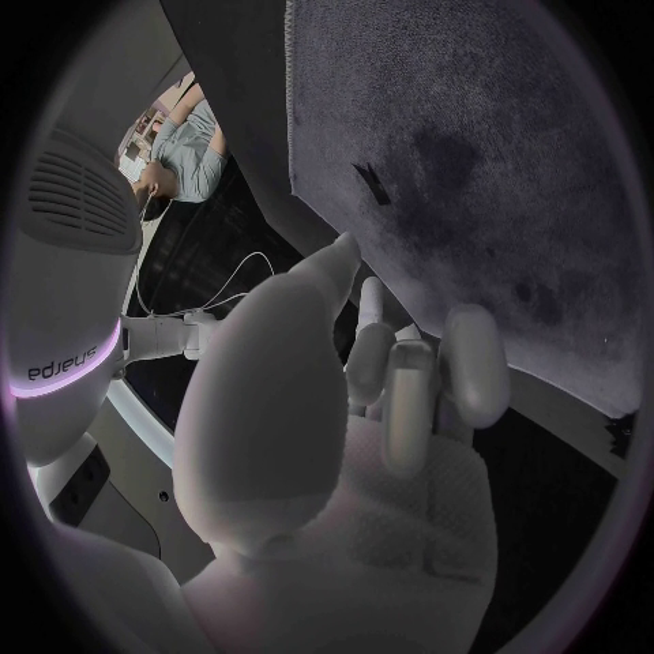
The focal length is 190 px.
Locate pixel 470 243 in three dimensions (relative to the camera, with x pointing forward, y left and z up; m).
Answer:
(0.096, -0.093, 0.044)

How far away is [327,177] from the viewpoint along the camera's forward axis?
0.154 metres

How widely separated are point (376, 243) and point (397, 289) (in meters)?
0.085

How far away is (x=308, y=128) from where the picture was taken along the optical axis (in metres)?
0.112

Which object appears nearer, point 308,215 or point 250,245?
point 308,215

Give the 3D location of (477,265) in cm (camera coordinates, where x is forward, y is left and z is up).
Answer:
(10.4, -10.6, 3.6)

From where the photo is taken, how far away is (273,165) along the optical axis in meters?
0.202

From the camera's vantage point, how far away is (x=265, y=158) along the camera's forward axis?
0.198 metres

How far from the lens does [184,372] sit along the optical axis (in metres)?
1.086

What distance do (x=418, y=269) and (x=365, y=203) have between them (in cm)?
7.4

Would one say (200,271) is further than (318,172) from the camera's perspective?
Yes

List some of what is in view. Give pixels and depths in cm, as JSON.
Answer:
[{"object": "mat", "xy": [462, 151], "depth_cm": 5.8}]

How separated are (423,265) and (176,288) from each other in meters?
1.377

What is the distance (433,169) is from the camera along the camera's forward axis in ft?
0.257

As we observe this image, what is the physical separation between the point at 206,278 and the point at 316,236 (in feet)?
3.427

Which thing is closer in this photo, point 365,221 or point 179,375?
point 365,221

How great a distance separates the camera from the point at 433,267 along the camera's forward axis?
0.150 m

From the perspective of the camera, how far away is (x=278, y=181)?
0.237 metres
